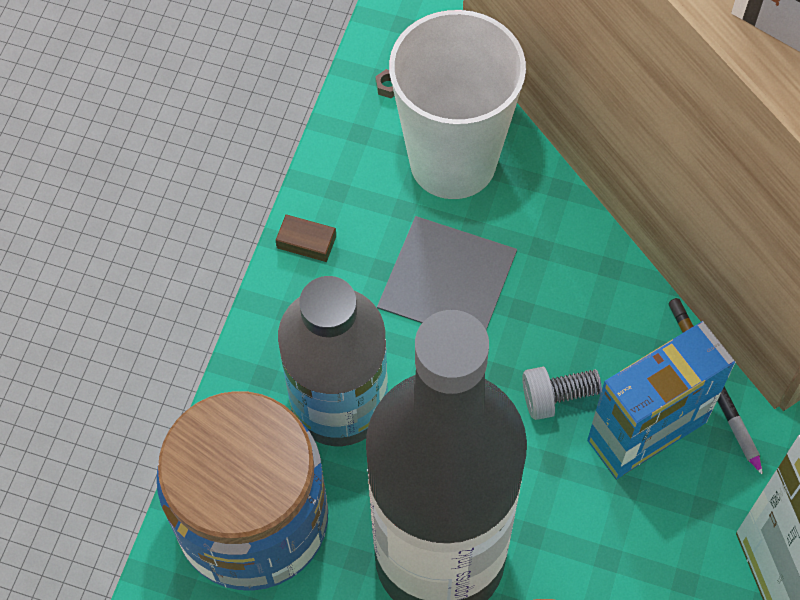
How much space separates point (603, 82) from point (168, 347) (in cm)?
116.6

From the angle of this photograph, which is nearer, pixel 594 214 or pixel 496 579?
pixel 496 579

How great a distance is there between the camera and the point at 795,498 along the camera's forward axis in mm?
773

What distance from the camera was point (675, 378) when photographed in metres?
0.83

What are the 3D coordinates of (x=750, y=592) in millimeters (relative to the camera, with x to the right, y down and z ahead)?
(201, 168, 875)

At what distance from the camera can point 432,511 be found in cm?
69.9

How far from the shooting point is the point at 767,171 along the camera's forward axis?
779 millimetres

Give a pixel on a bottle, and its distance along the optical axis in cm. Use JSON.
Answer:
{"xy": [333, 360], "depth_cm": 82.0}

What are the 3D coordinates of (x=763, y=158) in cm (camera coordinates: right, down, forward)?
(18.5, -7.2, 77.6)

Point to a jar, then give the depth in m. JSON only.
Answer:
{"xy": [243, 490], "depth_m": 0.801}

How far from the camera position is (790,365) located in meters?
0.87

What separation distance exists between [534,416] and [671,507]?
96 millimetres

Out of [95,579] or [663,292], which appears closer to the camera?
[663,292]

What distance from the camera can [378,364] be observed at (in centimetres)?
84.2

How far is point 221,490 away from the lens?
80.1 centimetres

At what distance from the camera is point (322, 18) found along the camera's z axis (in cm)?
218.6

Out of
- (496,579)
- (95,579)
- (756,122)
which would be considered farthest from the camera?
(95,579)

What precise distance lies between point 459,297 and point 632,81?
18.2 cm

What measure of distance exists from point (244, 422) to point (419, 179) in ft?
0.79
